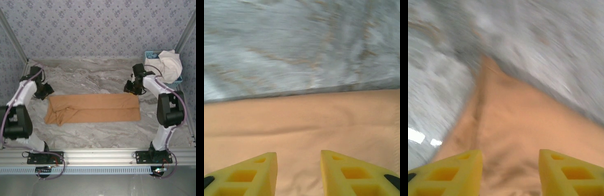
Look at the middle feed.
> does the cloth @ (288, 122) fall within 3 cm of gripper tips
no
